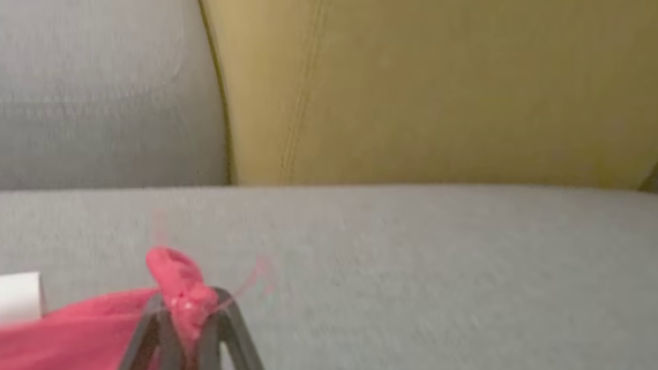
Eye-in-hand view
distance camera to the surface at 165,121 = 41.2 cm.
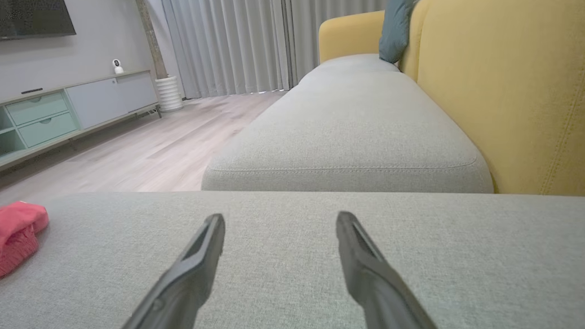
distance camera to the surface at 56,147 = 222.0 cm.
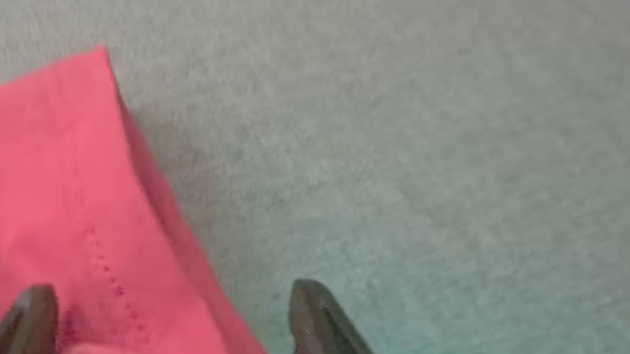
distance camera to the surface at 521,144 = 15.6 cm.
